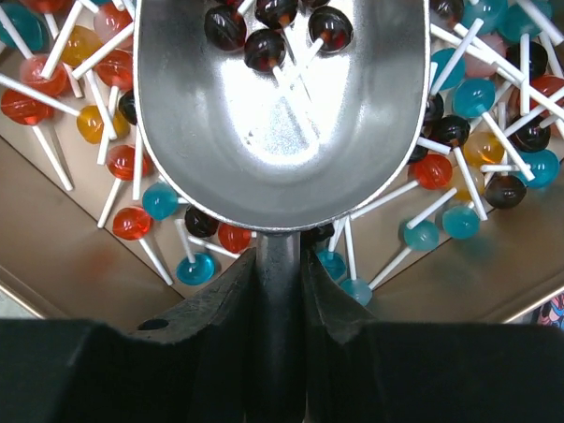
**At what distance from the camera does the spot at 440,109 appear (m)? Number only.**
0.13

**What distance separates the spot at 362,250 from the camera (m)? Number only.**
0.16

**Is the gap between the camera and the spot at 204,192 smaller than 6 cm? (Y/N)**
N.

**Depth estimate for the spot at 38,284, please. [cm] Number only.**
12

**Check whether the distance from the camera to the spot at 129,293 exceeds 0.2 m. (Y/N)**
N.

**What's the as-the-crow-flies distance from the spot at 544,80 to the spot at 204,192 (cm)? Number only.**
12

